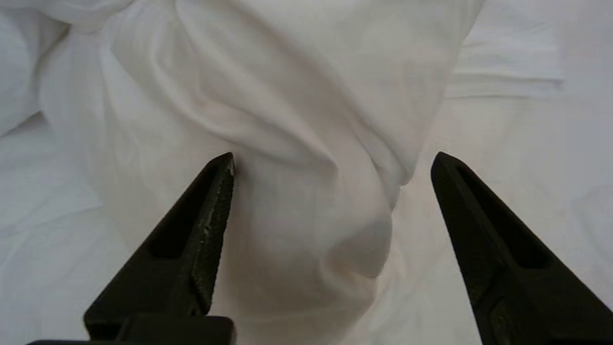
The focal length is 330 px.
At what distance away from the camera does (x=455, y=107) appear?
1.072 feet

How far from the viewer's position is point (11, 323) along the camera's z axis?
29.3 cm

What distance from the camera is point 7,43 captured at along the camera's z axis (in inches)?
11.00

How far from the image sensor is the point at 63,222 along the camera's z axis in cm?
34.6

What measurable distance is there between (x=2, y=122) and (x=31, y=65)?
10.1 cm

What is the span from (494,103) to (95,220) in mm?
425

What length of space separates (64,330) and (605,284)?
506mm

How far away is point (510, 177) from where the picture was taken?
389mm

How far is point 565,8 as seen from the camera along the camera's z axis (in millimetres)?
450

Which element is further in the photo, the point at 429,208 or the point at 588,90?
the point at 588,90

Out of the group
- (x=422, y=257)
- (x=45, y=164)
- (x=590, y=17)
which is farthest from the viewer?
(x=590, y=17)

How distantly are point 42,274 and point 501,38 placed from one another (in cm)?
49.2

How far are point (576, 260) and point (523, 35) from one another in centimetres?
22.9

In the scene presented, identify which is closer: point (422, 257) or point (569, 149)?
point (422, 257)

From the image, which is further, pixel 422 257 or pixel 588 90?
pixel 588 90

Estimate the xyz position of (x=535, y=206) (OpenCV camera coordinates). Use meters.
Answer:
(0.253, 0.038, 0.369)

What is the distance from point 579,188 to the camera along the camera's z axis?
0.39 meters

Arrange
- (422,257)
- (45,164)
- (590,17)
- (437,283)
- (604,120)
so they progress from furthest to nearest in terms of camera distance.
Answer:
(590,17) > (604,120) > (45,164) > (437,283) > (422,257)

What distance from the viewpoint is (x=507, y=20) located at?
320 millimetres

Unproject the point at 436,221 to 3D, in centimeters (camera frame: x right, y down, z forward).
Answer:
(10.8, 4.1, 27.8)

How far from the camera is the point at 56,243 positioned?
33.4cm

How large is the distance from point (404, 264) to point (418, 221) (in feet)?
0.12

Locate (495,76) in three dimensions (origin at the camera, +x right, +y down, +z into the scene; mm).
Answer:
(179, -91, 320)
